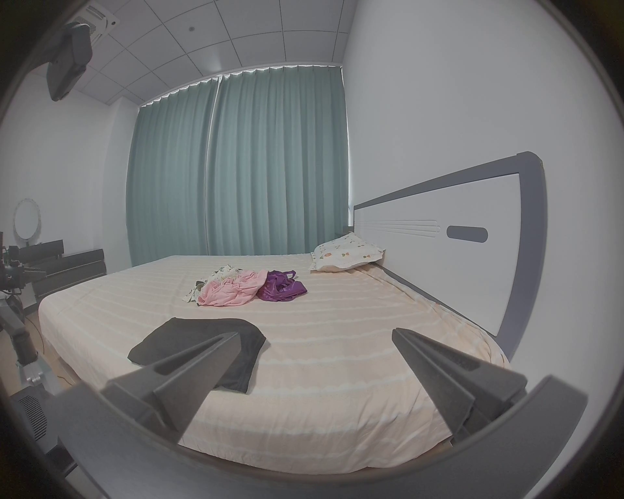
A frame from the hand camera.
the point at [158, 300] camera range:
21.8 inches
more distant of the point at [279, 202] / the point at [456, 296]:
The point at [279, 202]
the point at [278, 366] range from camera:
12.2 inches
